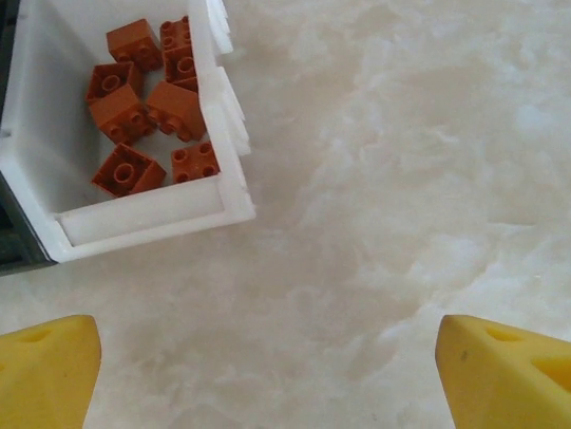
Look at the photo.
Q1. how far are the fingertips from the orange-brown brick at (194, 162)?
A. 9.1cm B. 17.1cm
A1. B.

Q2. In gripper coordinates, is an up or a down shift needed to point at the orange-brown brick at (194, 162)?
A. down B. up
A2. A.

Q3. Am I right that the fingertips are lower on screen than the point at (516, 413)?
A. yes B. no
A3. B.

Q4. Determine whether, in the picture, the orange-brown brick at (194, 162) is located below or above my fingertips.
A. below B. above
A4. B.

